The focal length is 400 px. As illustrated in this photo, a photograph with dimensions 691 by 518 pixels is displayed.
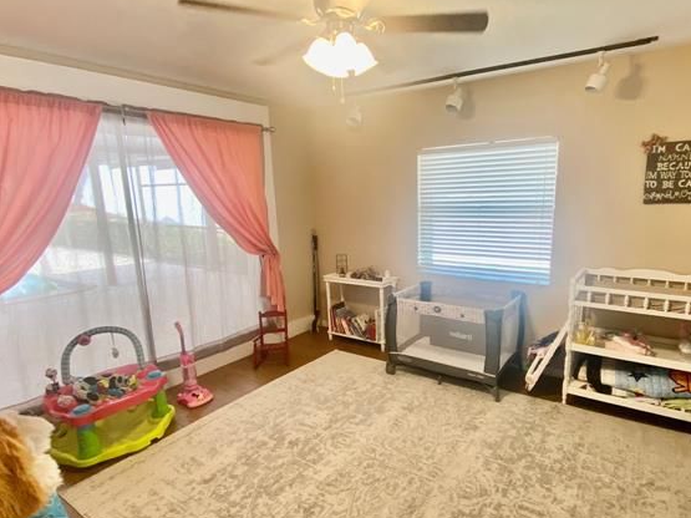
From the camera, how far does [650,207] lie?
94.6 inches

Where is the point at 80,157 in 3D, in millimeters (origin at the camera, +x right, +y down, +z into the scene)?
(-1531, -585, 2614)

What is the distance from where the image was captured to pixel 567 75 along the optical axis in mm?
2639

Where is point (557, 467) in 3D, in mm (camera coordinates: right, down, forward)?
(1109, 1092, 1891)

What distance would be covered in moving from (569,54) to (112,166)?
296 centimetres

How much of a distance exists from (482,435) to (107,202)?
2.78 m

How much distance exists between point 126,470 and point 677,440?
307 centimetres

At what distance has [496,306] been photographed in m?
2.86

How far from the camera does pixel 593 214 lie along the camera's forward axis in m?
2.63

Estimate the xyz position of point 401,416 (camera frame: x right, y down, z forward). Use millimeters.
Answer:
(374, 1021, 2483)

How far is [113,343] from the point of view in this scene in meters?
2.94

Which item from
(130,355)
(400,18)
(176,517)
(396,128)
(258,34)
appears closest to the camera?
(400,18)

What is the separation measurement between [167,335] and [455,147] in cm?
270

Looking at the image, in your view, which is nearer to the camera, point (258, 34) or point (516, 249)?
point (258, 34)

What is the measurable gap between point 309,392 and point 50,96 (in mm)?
2358

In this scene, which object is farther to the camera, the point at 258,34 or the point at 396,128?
the point at 396,128

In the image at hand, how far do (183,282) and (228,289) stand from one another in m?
0.40

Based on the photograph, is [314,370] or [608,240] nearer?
[608,240]

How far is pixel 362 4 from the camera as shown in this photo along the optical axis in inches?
65.6

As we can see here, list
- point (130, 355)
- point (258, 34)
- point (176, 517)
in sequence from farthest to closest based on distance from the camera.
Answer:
1. point (130, 355)
2. point (258, 34)
3. point (176, 517)

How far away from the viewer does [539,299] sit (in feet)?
9.63

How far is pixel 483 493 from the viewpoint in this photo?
177cm

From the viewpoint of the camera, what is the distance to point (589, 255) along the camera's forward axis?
2.68m
